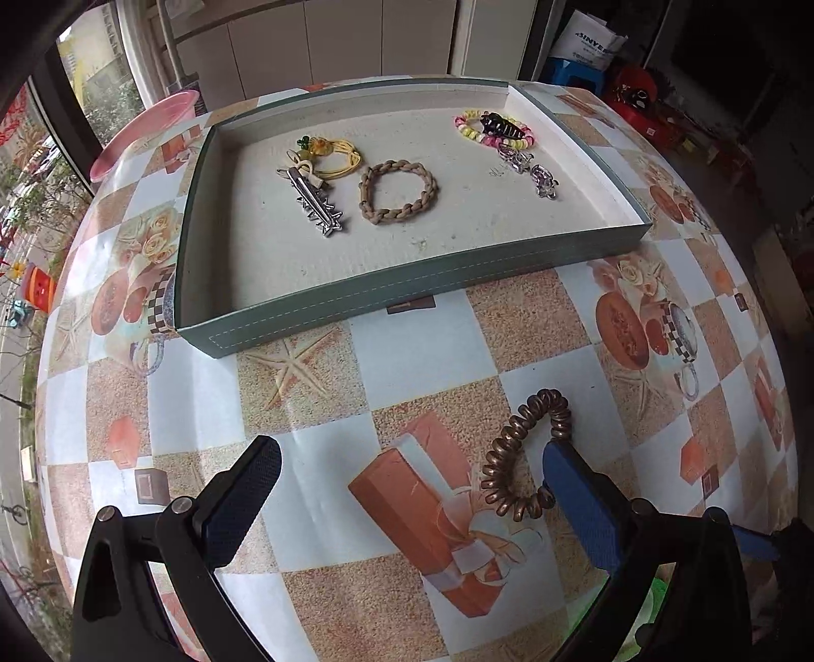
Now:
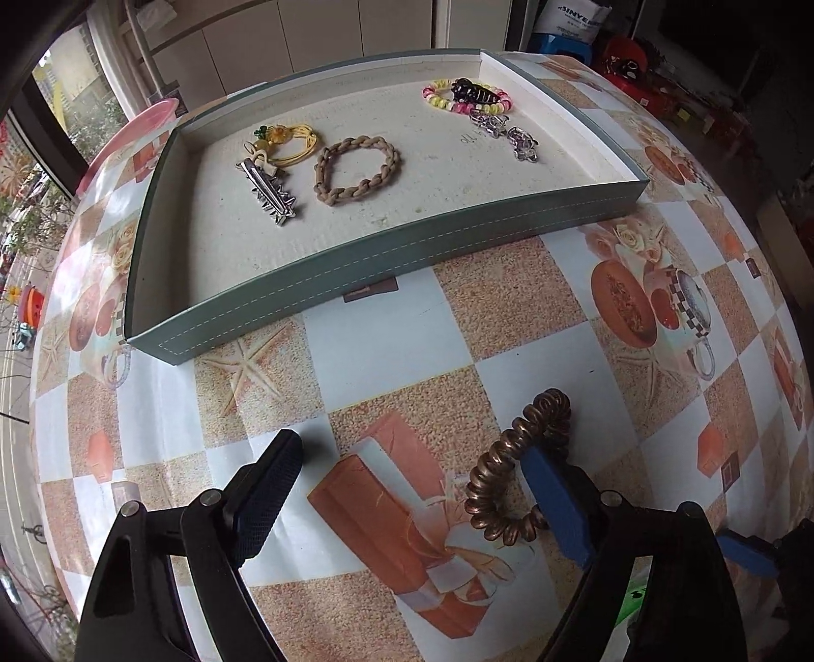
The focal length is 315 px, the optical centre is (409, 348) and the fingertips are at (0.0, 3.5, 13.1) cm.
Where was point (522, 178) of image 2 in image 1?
[542, 215]
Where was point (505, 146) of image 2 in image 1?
[529, 183]
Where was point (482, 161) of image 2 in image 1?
[508, 195]
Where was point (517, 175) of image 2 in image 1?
[538, 211]
